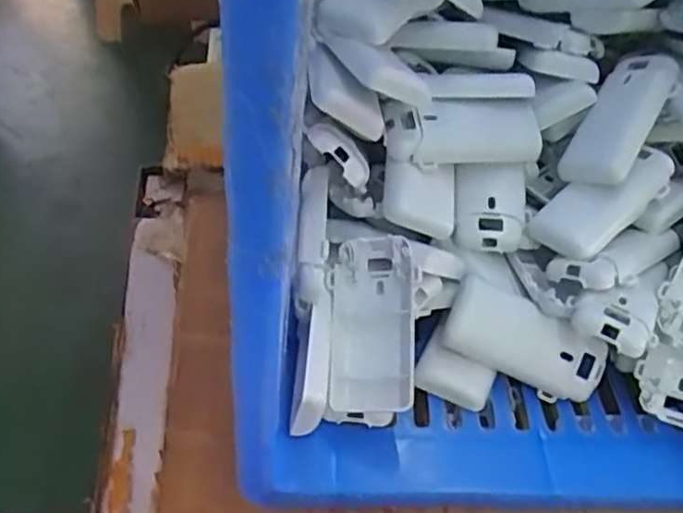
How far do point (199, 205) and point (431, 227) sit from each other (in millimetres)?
211

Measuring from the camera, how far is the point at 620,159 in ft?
1.284

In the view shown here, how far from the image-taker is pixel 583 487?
0.366 metres

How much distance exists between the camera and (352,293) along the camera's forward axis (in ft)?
1.282

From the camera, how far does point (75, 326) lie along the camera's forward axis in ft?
5.742

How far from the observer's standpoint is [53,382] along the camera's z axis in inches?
69.72

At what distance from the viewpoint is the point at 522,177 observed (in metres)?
0.418

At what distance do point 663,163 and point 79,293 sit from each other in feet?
5.134

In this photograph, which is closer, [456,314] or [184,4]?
[456,314]

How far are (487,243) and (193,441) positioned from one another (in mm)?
208

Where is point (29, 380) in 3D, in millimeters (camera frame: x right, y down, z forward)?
(-767, 306, 1766)

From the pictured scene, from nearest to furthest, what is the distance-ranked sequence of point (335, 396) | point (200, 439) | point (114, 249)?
point (335, 396), point (200, 439), point (114, 249)

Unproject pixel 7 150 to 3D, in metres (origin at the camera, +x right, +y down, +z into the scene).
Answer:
(-0.783, -0.250, 1.703)

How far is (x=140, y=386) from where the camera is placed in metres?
0.441

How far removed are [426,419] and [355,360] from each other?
2.34 inches

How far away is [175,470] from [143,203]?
0.816 feet

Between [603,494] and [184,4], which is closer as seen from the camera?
[603,494]

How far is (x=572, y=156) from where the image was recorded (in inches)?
16.41

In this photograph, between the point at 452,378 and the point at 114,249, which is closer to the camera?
the point at 452,378

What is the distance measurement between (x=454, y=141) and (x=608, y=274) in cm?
11.6

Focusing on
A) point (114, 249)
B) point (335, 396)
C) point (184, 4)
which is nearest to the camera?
point (335, 396)

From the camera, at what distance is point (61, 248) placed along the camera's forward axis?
5.555ft

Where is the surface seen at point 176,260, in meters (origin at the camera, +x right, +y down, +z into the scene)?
(-0.117, 0.003, 0.504)
